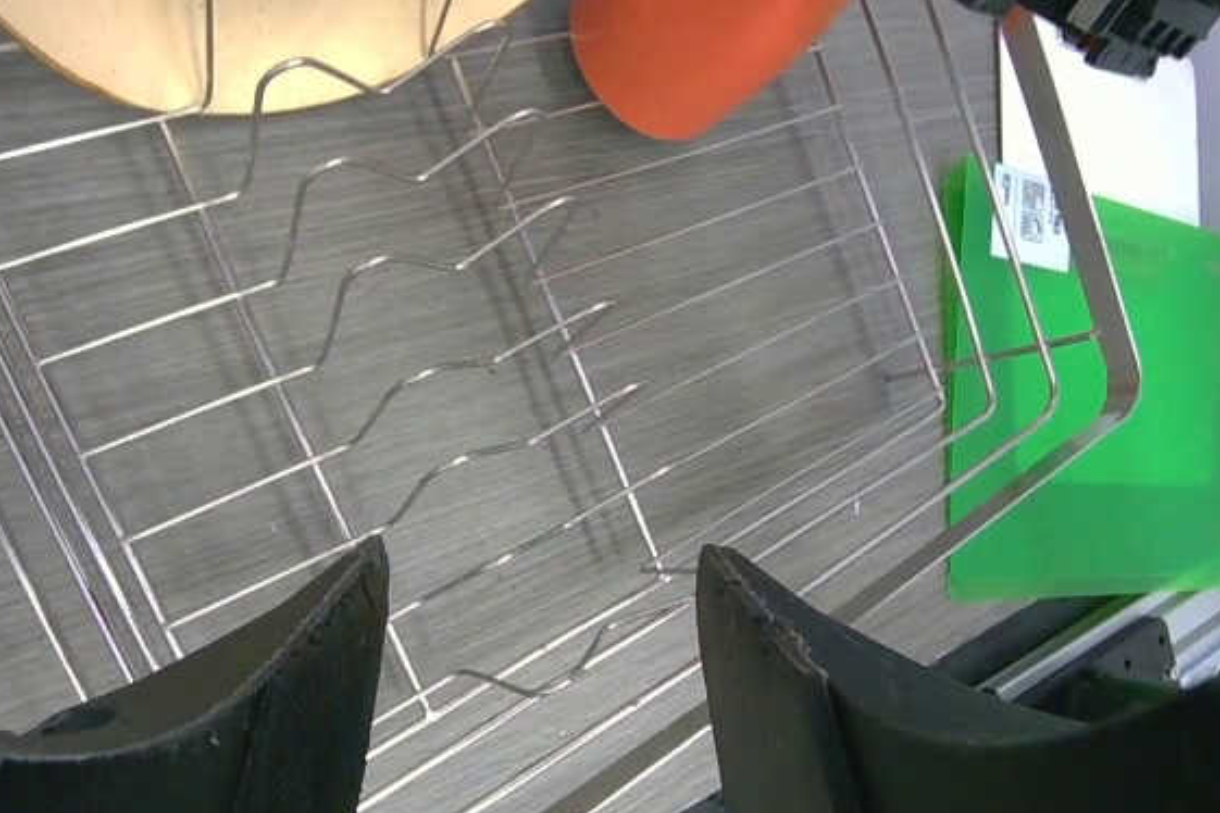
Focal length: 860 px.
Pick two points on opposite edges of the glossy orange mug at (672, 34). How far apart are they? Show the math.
Actual size ≈ 9.4 cm
Opposite edges: (573, 34), (818, 34)
Size in the image = 818 - 573 = 245 px
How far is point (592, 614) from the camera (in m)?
0.329
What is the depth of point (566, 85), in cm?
36.9
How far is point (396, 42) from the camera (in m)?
0.300
